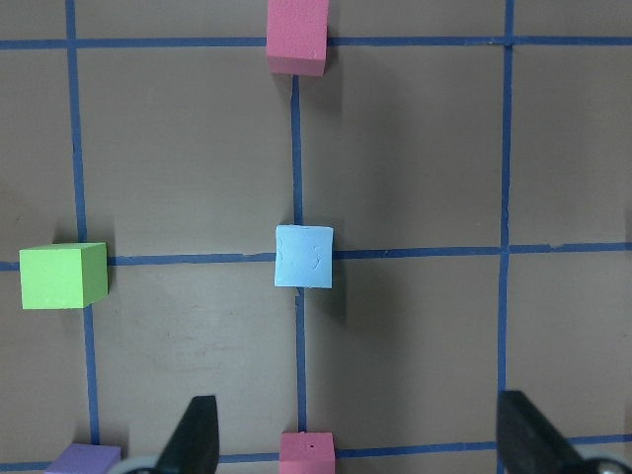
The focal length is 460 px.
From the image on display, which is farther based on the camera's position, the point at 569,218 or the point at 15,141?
the point at 569,218

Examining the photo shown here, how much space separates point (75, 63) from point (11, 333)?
0.31 meters

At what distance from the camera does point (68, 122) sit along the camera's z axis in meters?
0.50

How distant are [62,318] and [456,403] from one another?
1.531 feet

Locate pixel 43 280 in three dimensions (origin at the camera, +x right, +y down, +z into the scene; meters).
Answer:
(-0.271, 0.042, 0.452)

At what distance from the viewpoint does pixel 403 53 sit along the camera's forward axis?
51.2 cm

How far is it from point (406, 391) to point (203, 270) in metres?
0.28

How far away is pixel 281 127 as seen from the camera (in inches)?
20.14

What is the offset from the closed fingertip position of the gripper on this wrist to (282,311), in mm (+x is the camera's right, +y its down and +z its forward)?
(-54, 26, 368)

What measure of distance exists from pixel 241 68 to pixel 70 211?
24.7 cm

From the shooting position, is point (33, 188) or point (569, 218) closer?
point (33, 188)

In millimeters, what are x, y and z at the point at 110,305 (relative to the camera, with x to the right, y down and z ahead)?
(-236, 75, 517)

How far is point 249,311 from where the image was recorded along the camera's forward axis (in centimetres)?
52.6

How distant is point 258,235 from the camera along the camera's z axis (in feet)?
1.71

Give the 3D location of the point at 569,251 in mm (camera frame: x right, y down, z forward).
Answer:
(295, 15, 539)

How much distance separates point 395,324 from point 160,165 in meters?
0.32

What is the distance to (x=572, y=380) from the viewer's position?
552 mm

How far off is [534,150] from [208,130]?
1.219 ft

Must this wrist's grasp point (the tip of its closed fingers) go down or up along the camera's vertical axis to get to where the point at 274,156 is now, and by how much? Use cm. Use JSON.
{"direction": "up", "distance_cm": 15.0}

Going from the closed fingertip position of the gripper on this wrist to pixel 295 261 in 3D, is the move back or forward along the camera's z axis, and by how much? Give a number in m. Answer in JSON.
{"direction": "forward", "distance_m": 0.304}

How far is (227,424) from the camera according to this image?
535 millimetres

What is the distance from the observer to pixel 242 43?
502mm

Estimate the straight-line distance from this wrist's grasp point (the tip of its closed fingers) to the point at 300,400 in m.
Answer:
0.40

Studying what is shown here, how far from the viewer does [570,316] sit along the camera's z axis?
545 millimetres
